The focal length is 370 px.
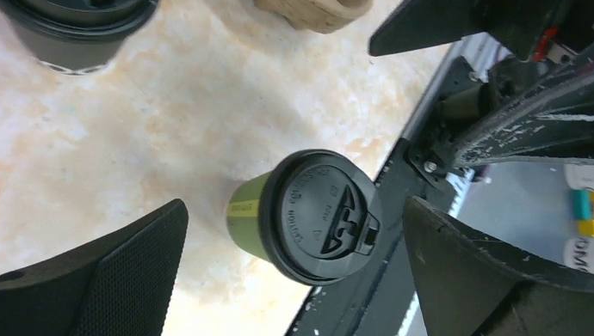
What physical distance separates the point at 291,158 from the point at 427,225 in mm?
132

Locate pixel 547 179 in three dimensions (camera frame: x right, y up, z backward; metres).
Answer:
(0.418, -0.019, -0.619)

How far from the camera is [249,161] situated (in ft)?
1.131

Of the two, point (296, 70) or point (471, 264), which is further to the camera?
point (296, 70)

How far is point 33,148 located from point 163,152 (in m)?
0.089

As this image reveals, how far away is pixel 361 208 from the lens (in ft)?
0.834

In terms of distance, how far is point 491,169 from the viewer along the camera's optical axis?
540mm

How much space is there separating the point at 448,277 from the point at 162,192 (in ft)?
0.813

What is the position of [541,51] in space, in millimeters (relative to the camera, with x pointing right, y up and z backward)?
(133, 63, -200)

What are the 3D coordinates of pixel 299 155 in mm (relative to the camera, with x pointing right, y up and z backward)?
(1, 9, -245)

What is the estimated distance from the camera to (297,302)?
35.5 centimetres

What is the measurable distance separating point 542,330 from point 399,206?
14.87 inches

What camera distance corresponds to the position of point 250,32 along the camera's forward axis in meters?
0.361

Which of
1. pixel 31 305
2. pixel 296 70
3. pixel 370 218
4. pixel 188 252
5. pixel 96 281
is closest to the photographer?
pixel 31 305

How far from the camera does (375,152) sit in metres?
0.430

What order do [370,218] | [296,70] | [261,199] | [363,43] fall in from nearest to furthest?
[261,199]
[370,218]
[296,70]
[363,43]

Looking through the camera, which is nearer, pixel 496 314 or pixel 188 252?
pixel 496 314

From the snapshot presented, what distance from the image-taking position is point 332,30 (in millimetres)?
349

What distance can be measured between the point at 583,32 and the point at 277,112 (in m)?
0.245

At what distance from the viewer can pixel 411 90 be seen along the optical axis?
1.559 ft

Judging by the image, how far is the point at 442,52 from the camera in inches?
20.40

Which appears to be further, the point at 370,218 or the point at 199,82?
the point at 199,82

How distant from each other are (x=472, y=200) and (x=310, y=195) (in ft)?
1.174
